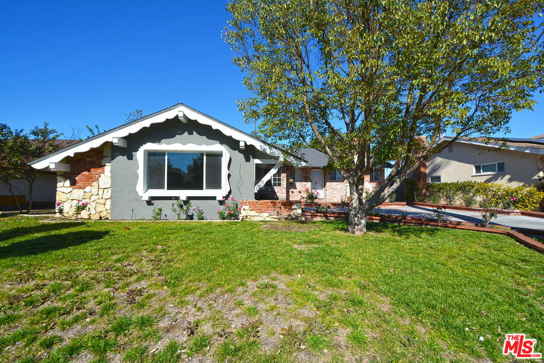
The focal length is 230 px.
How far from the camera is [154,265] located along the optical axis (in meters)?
4.30

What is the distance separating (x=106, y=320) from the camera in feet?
8.84

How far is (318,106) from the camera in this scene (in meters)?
7.49

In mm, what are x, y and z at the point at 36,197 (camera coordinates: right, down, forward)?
(-16450, 1108, 16281)

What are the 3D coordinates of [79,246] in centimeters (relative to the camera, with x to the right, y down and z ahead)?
(-432, 145, 524)

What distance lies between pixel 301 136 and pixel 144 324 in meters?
6.68

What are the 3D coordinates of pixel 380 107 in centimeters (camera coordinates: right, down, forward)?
(271, -185, 581)

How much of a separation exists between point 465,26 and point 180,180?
9.37 m

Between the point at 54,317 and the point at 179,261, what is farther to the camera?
the point at 179,261

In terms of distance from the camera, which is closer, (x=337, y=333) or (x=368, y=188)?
(x=337, y=333)

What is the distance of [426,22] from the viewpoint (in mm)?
5195

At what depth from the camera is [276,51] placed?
7477 mm

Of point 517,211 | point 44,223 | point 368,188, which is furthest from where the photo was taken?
point 368,188

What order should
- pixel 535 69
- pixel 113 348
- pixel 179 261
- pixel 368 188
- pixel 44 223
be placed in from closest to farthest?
pixel 113 348, pixel 179 261, pixel 535 69, pixel 44 223, pixel 368 188

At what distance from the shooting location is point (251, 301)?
10.3 ft

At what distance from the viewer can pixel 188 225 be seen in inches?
303

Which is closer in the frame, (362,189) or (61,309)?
(61,309)

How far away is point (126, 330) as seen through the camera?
8.32 ft

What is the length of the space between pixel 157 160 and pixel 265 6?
21.4 ft

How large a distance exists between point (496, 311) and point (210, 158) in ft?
28.7

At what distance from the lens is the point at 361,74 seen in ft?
19.9

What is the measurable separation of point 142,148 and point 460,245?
10.7 m

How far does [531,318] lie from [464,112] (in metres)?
3.78
